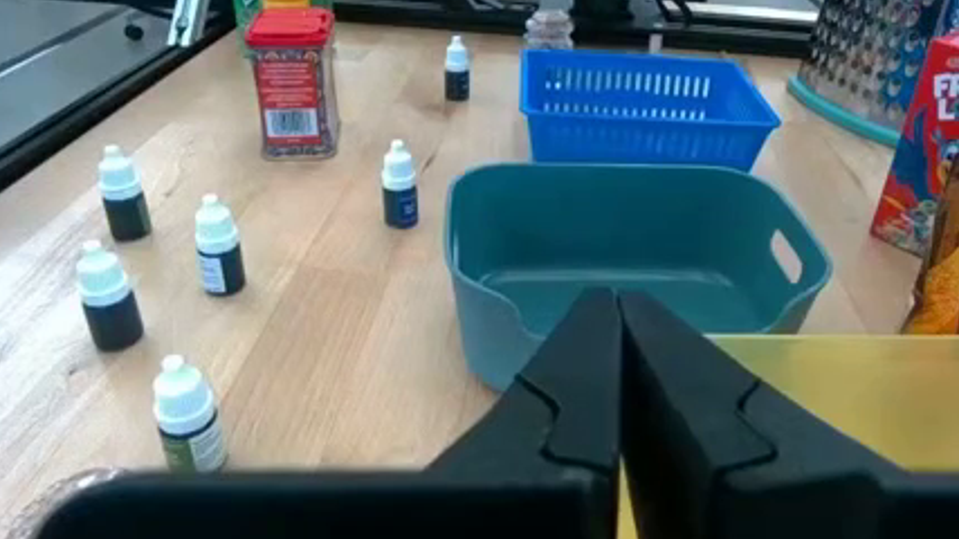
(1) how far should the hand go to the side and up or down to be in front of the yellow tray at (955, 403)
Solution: 130 mm right / 99 mm down
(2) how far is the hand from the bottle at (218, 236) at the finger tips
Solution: about 270 mm
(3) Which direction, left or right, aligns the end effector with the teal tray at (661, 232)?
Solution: right
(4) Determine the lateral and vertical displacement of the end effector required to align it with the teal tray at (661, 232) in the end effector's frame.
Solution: 45 mm right / 90 mm down
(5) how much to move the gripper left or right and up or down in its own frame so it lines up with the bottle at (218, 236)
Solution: 160 mm left / 75 mm down
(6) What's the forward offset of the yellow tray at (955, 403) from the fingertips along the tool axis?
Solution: about 115 mm
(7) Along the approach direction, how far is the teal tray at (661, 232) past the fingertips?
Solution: about 243 mm
